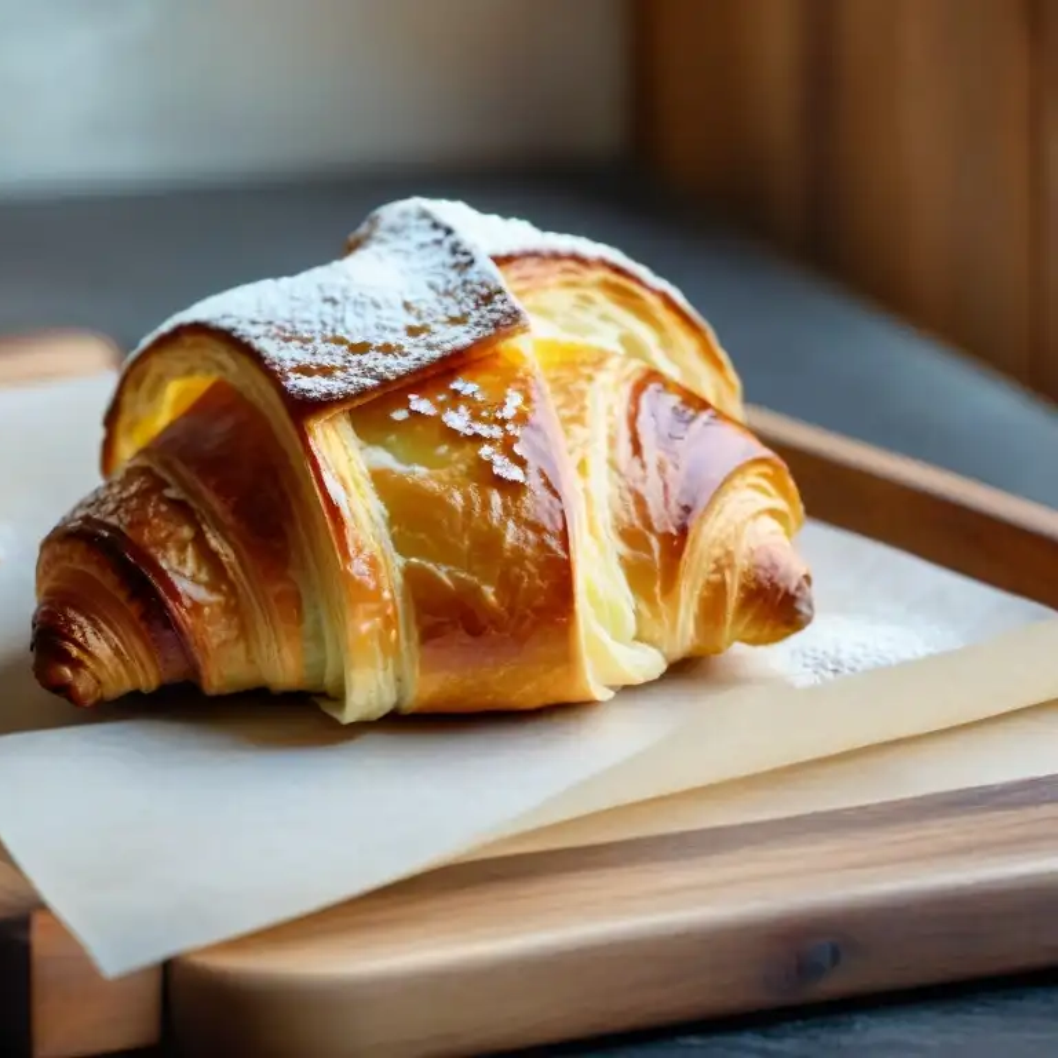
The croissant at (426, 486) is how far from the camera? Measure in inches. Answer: 21.0in.
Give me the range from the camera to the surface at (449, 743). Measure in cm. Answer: 52.6cm.
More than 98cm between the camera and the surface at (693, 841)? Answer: Nope.
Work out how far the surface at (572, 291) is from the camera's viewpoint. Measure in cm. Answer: 57.4cm.
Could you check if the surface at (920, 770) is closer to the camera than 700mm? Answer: Yep.
